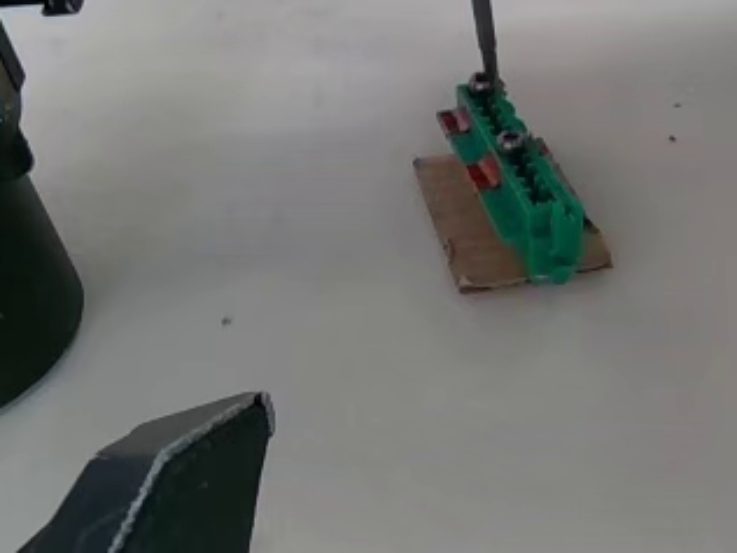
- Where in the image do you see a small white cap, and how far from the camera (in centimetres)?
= Small white cap not visible
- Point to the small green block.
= (521, 201)
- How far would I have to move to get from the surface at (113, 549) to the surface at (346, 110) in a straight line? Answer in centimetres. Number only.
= 15.0
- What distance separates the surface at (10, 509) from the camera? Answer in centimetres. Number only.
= 14.4
